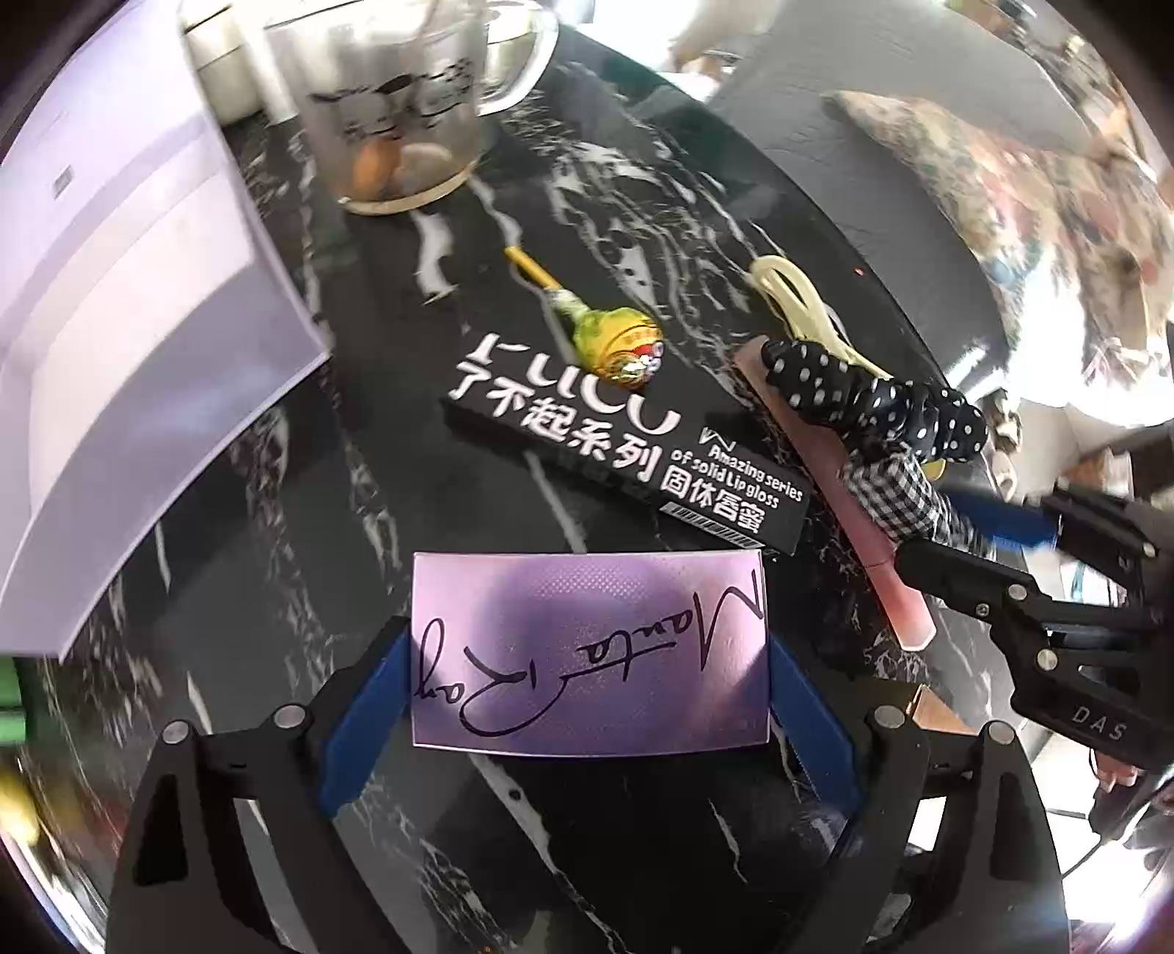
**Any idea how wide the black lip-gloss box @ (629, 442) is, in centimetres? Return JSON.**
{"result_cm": 2.7}

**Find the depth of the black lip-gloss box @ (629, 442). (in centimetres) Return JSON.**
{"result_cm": 12.5}

